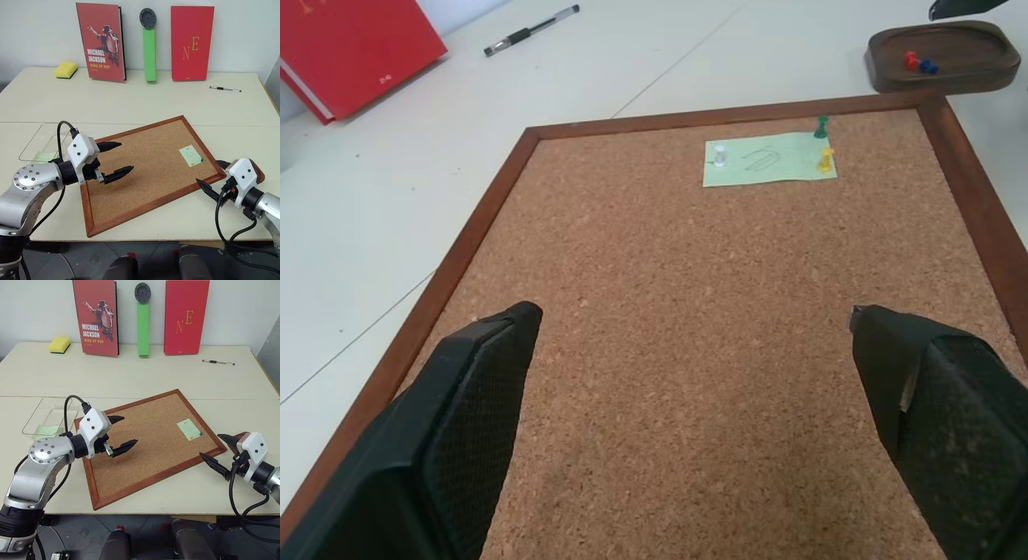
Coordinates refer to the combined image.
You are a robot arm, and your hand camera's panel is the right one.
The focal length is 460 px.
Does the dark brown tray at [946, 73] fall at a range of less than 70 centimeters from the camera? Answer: Yes
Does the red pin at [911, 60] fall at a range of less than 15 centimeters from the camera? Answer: No
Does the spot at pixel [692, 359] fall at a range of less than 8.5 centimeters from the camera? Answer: No
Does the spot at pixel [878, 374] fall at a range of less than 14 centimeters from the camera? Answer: Yes
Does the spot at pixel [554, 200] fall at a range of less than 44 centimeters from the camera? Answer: Yes
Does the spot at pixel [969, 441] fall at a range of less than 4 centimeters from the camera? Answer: No
